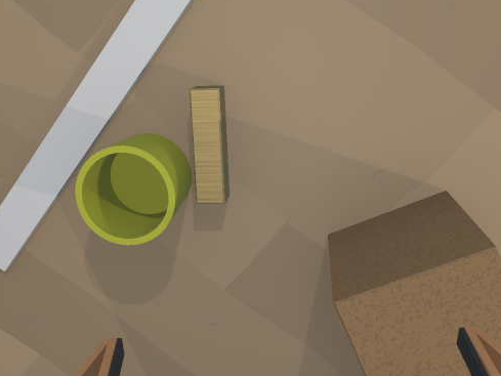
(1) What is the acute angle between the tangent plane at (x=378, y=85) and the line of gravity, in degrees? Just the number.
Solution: 90
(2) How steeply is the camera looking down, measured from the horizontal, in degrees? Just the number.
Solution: 74
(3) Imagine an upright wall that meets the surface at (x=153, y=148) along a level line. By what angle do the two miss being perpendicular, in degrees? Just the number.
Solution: 89
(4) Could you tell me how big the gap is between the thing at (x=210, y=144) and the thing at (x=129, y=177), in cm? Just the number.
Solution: 0.4
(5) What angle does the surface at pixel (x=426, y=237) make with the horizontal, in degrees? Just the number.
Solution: 90
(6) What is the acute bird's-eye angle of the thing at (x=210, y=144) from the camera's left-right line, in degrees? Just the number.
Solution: 88
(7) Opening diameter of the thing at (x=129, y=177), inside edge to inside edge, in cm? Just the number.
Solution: 3.9
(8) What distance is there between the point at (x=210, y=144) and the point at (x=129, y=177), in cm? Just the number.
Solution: 4.9
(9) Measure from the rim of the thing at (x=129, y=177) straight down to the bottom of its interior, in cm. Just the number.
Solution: 3.5
